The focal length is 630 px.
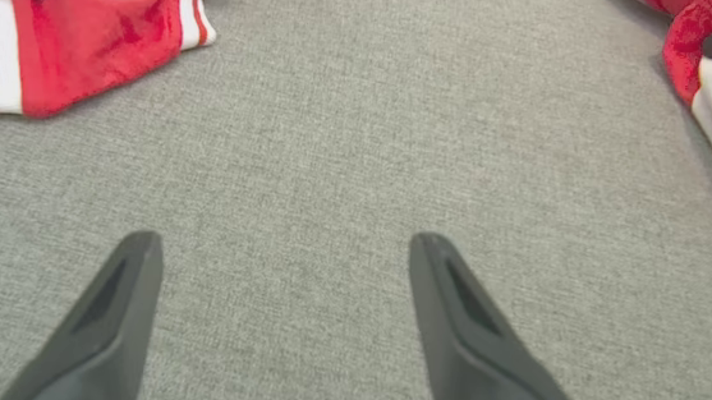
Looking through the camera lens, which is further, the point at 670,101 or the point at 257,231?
the point at 670,101

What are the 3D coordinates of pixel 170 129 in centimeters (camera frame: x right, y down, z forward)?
(-6.4, -2.5, 20.9)

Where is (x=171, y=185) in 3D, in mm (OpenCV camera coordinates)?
(-59, -5, 194)

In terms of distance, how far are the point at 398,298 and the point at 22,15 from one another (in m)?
0.163

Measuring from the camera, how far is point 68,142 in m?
0.194

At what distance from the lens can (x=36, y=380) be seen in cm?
6.9

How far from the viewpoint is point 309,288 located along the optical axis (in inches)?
7.30

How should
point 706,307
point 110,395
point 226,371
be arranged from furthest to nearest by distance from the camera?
point 706,307
point 226,371
point 110,395

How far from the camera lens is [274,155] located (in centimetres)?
21.4

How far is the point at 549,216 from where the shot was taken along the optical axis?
0.229 metres

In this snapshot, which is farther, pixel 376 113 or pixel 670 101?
pixel 670 101

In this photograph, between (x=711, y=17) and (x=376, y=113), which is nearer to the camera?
(x=376, y=113)

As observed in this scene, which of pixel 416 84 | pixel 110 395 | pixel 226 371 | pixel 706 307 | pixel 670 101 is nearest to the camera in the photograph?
pixel 110 395

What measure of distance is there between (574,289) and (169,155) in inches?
5.48

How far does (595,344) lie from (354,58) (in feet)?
0.463

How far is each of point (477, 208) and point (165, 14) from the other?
0.135 metres

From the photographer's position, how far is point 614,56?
1.043 feet

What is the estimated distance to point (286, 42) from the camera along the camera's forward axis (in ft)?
0.848

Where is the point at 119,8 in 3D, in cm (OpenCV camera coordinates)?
(-8.2, -6.7, 20.9)

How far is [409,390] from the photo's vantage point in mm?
175

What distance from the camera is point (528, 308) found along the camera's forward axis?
0.662ft

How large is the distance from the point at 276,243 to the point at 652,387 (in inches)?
4.74

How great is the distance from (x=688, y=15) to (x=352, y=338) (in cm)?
24.3
